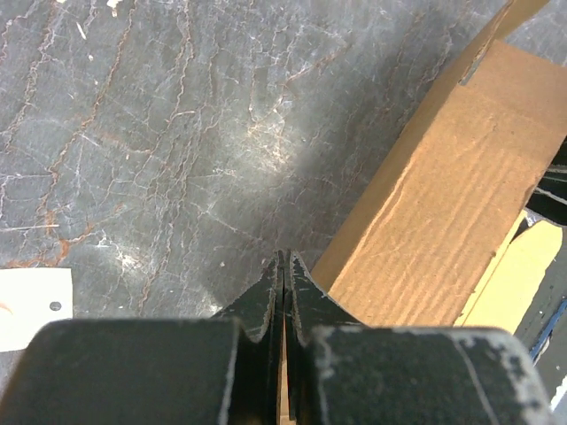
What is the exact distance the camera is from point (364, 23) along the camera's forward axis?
0.225m

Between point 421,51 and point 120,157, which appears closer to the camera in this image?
point 120,157

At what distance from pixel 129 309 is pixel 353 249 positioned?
0.139 m

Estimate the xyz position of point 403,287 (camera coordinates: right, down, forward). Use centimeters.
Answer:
(4.7, 3.1, 14.3)

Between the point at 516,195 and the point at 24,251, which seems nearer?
the point at 516,195

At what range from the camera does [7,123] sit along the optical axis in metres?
0.173

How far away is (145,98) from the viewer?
191 mm

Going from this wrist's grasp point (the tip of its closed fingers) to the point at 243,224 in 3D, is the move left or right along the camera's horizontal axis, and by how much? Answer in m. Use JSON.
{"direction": "left", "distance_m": 0.026}

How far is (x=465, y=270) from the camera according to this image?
14.1 cm

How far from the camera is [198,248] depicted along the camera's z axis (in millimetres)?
210

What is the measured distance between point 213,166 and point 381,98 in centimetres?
12.2

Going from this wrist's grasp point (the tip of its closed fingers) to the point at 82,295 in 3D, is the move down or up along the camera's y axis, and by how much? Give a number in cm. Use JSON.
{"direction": "down", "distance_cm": 2.7}

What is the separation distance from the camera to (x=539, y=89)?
0.503ft

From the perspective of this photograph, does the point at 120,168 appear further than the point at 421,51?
No

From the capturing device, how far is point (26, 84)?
17.4cm

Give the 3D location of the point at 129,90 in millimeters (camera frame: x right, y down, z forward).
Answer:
(-87, -67, 188)

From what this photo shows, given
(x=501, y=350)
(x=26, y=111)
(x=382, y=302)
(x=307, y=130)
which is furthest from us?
(x=307, y=130)

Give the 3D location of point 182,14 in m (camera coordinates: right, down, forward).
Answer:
(-0.059, -0.111, 0.192)

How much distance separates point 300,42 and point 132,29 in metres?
0.096

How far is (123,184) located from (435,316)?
17.1 cm

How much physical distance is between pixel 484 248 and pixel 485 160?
3.8 cm

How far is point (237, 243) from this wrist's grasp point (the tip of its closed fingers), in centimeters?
7.5

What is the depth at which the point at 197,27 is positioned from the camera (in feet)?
0.640

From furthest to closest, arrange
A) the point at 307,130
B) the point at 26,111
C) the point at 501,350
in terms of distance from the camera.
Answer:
the point at 307,130 > the point at 26,111 > the point at 501,350

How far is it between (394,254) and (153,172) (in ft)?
0.454

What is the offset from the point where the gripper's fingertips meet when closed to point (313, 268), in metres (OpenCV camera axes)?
(0.018, 0.017, 0.080)

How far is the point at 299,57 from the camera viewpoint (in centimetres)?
21.5
